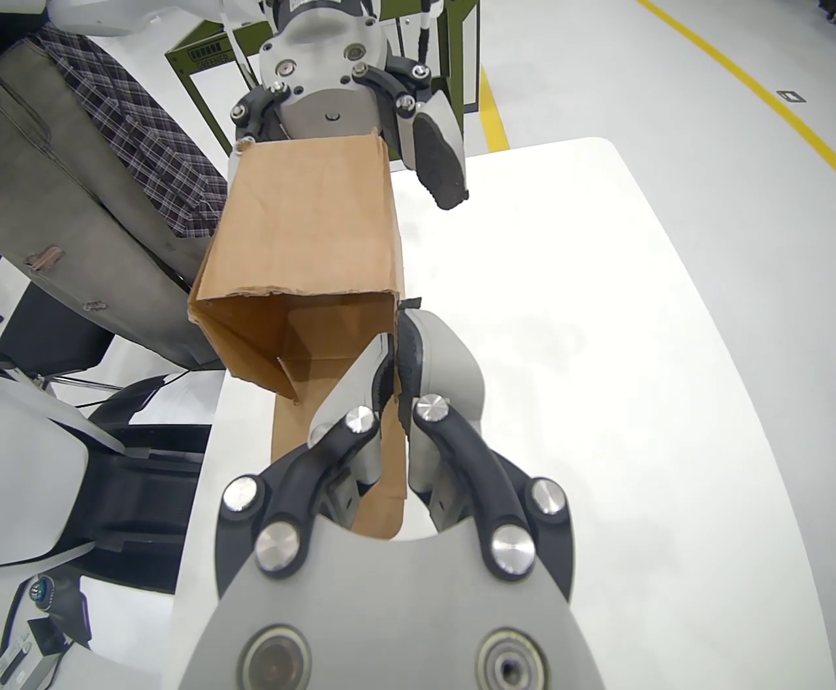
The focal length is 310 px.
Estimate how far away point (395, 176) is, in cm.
52.6
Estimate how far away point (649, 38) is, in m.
1.512
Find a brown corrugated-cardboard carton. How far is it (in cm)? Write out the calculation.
Position in the image: (300, 279)
Endpoints: (189, 309), (402, 289)
Apparent span = sqrt((402 - 189)^2 + (309 - 289)^2) = 214 px
Physical span: about 8.0 cm
Distance = focal length * physical span / apparent span = 310 * 8.0 / 214 = 11.6 cm
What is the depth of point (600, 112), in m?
1.303
